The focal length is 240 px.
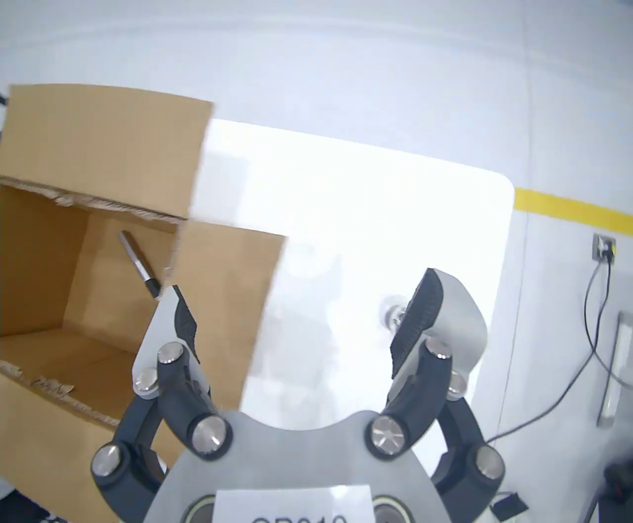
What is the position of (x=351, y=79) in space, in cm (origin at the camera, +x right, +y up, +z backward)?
(18.3, 82.7, -105.5)

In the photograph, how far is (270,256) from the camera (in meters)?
0.203

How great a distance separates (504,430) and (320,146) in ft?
3.781

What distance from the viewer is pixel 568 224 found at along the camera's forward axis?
952 millimetres

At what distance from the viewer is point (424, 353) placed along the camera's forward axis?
2.81 inches

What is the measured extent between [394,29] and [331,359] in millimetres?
1493

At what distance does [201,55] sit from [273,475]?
158.2 cm

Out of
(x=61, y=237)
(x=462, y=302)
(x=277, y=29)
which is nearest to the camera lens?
(x=462, y=302)

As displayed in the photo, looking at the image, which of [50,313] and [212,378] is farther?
[50,313]

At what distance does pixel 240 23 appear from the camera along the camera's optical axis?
1.118m

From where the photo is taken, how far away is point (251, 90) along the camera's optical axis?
1.069 meters

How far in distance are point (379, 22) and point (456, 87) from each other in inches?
19.59

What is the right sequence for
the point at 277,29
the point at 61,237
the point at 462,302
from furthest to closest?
the point at 277,29 > the point at 61,237 > the point at 462,302

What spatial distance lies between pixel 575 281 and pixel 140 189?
1.435 meters

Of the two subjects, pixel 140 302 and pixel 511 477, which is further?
pixel 511 477

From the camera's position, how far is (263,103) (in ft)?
3.476

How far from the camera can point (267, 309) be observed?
0.386 m

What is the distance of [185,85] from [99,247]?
1084mm

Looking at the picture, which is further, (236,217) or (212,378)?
(236,217)

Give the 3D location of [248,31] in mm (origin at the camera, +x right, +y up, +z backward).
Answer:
(-312, 1133, -1109)

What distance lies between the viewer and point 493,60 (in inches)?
40.72

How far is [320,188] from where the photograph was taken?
0.399 m

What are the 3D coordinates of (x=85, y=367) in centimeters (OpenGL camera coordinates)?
(-31.2, -14.6, -31.6)
